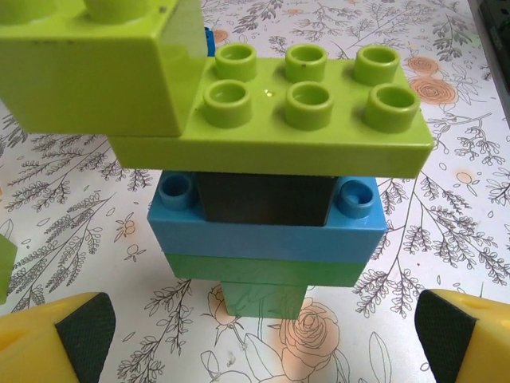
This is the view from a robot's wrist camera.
> To increase the gap between the blue brick @ x=347, y=239 and the lime brick @ x=112, y=67 by moving only the blue brick @ x=347, y=239, do I sweep it right or left in the image?
right
> If this photo were flipped left-to-right, would the lime brick @ x=112, y=67 appear to the left or right of the blue brick @ x=347, y=239?
right
> Scanning the photo bottom row first and moving up, which gets encountered later, the blue brick @ x=347, y=239 or the lime brick @ x=112, y=67?
the lime brick
> A laser rangefinder at the camera fires one pulse that strikes both the blue brick @ x=347, y=239 and the lime brick @ x=112, y=67. Does the reflection off the blue brick @ x=347, y=239 come back later?
yes
